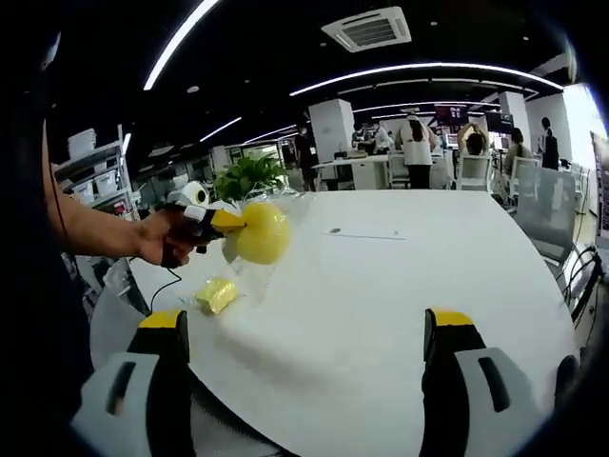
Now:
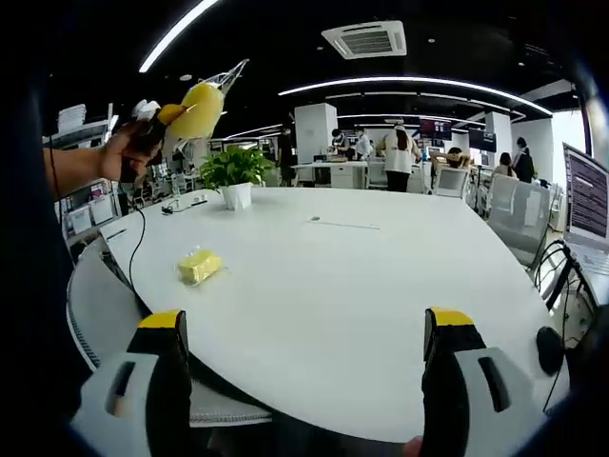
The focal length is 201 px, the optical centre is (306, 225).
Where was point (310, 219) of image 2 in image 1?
[330, 231]
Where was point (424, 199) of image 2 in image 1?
[447, 195]
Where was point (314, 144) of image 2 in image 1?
[333, 141]
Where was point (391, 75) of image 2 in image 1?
[400, 64]
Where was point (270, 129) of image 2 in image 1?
[288, 130]
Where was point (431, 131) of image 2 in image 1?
[448, 118]
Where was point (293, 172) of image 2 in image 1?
[315, 172]
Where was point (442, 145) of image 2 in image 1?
[461, 130]
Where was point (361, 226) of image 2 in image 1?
[383, 236]
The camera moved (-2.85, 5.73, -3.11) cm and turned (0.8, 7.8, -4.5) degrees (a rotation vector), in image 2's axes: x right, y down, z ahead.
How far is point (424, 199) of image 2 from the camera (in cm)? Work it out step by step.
Match in image 1: (447, 195)
Lens distortion: too large to triangulate
Depth by eye ≈ 101.2 cm
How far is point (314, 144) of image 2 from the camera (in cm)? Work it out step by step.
Match in image 1: (333, 141)
Lens distortion: too large to triangulate
Depth by eye ≈ 543.7 cm
